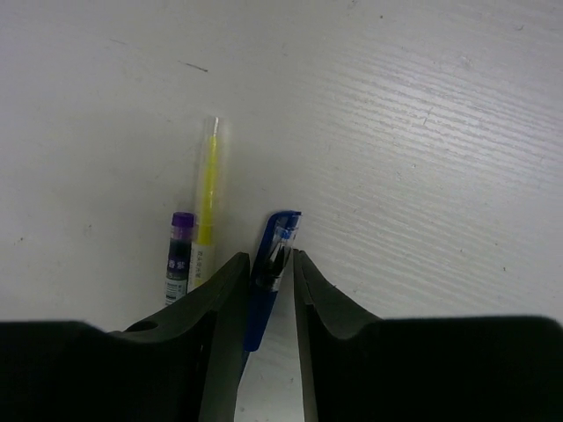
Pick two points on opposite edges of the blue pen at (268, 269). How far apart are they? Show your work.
Real span ≈ 6.5 cm
Endpoints: (244, 348), (286, 211)
Span in pixels = √((286 − 244)² + (348 − 211)²) = 143 px
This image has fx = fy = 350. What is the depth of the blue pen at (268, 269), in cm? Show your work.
Distance = focal length × real span / span in pixels = 350 × 6.5 / 143 = 15.9 cm
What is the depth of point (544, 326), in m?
0.03
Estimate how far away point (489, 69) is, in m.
0.13
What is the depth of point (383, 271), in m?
0.15
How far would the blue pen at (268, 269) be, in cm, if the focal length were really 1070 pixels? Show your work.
Distance = focal length × real span / span in pixels = 1070 × 6.5 / 143 = 48.6 cm
